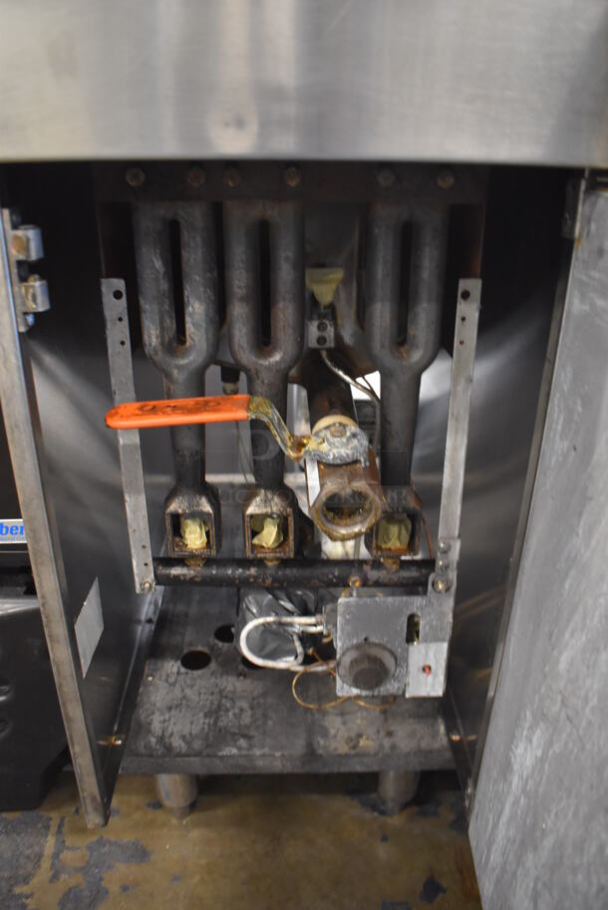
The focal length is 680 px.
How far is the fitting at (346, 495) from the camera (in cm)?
58.9
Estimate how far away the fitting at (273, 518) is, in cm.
66.5
